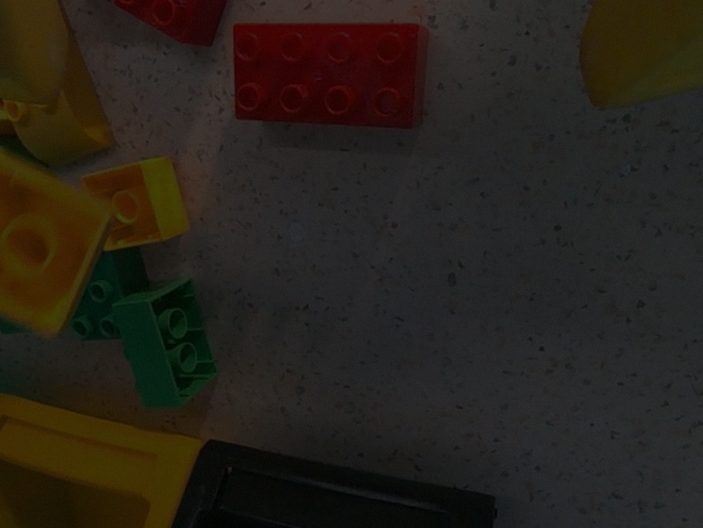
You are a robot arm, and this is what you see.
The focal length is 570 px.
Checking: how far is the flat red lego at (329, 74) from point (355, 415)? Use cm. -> 14.0 centimetres.
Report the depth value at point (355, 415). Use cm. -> 24.2 centimetres.
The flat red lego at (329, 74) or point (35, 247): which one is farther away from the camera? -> The flat red lego at (329, 74).
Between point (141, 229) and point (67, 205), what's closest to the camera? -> Point (67, 205).
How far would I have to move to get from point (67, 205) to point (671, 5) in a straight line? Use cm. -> 12.1 centimetres.
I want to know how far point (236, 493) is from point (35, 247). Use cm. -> 13.6 centimetres.
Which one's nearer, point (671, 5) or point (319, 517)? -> Point (671, 5).
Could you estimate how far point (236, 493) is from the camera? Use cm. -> 22.1 centimetres.
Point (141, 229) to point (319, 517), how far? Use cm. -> 13.2 centimetres.
